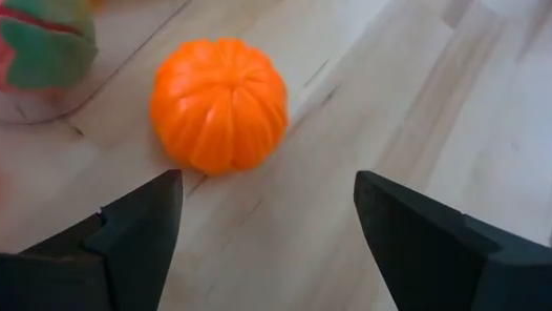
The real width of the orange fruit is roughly 49 millimetres.
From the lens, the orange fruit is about 111 millimetres away.
